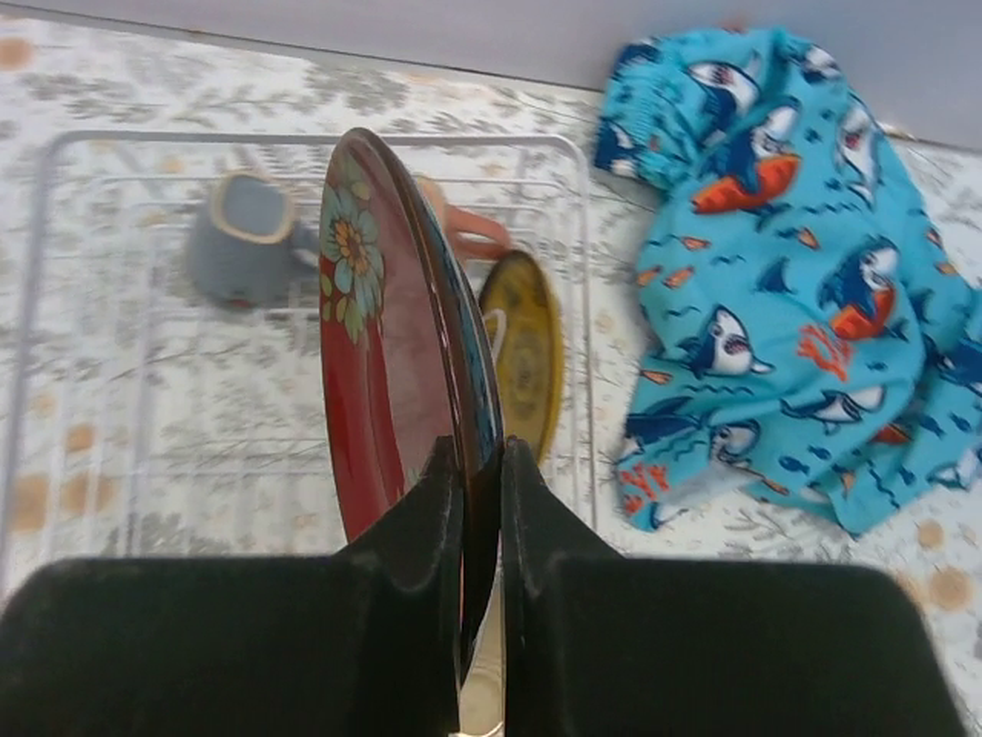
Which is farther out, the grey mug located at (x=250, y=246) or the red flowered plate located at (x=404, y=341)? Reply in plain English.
Of the grey mug located at (x=250, y=246) and the red flowered plate located at (x=404, y=341), the one farther from the camera is the grey mug.

